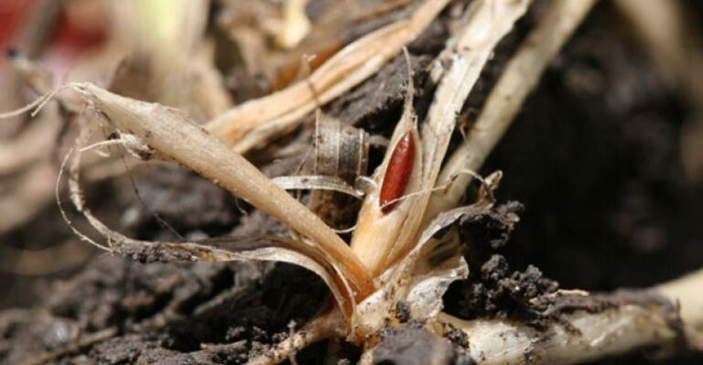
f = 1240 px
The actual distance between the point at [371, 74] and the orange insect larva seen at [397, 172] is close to 8 mm.
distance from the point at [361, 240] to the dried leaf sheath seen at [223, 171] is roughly 7 mm
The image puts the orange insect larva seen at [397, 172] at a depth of 61 mm.
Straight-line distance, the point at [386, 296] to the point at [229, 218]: 17 mm.
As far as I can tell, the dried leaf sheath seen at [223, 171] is 58 mm from the camera.
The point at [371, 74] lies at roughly 67 mm from the camera.
